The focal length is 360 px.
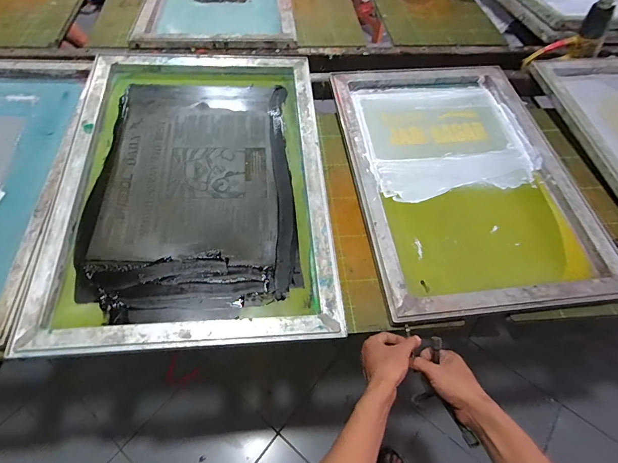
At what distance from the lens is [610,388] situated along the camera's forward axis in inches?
66.65

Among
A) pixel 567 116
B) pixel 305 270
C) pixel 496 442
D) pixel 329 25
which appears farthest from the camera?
pixel 329 25

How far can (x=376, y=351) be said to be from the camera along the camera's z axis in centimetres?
57.9

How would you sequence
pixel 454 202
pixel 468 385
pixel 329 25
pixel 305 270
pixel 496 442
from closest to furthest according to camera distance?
pixel 496 442
pixel 468 385
pixel 305 270
pixel 454 202
pixel 329 25

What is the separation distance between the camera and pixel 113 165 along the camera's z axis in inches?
30.23

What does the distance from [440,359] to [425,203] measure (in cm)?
33.0

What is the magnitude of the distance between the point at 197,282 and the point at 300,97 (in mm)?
535

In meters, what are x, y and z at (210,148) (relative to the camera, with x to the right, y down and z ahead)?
(-0.227, -0.191, 0.814)

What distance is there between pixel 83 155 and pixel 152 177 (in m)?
0.15

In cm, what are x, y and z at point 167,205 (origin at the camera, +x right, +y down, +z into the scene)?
(-29.5, -5.3, 73.1)

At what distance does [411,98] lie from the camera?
986 millimetres

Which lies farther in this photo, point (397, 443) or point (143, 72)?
point (397, 443)

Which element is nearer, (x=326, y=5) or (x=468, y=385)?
(x=468, y=385)

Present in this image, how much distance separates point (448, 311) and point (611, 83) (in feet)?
2.90

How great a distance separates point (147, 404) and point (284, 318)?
1.09 meters

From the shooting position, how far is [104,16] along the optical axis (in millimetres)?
1346

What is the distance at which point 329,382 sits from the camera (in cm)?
149.3

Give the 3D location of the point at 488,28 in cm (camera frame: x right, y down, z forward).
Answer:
(70.3, -79.9, 142.4)

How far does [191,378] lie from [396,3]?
5.718 feet

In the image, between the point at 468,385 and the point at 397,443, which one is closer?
the point at 468,385

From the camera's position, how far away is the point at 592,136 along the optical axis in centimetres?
93.0

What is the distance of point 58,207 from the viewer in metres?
0.67

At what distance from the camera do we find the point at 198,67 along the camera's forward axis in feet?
3.10
